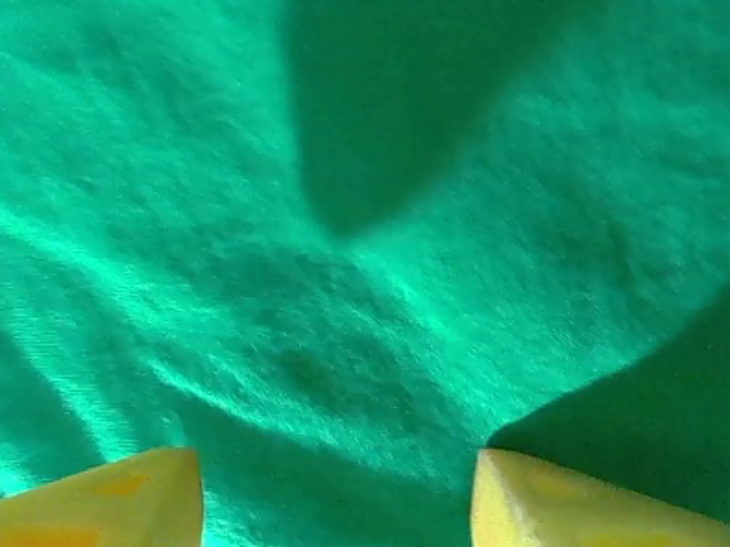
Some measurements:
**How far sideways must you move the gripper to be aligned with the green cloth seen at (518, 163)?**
right by 1.8 centimetres

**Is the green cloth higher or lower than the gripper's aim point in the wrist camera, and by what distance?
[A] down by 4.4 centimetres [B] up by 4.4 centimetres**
[B]

